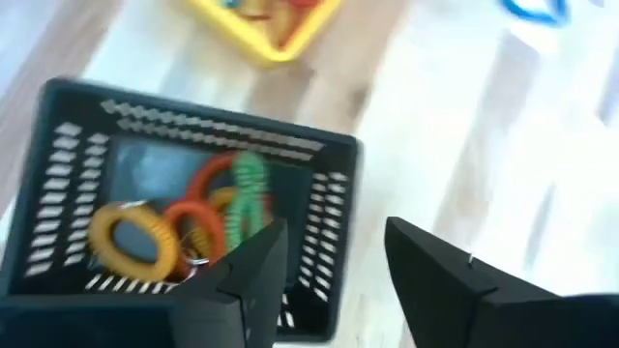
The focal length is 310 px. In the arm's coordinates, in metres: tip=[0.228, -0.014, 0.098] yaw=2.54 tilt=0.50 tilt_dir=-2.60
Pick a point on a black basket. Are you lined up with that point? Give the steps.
Black basket: pixel (98, 120)
Where the gripper would land: (291, 220)
Error right in the image ≈ -0.112 m
Error up in the image ≈ 0.057 m
Image right, in the arm's axes = (cos(yaw), sin(yaw)) = (cos(2.54), sin(2.54)) = (-0.824, 0.566)
Image up, in the arm's axes = (-sin(yaw), cos(yaw)) = (-0.566, -0.824)
Move = error right × image right + error up × image up = -0.112 × (-0.824, 0.566) + 0.057 × (-0.566, -0.824) = (0.060, -0.110) m
Target = tip + move = (0.228, -0.014) + (0.060, -0.110) = (0.288, -0.124) m
Length of the move = √(0.060² + (-0.110)²) = 0.125 m
Lined up (within 0.02 m)? 0.125 ≥ 0.02, so no
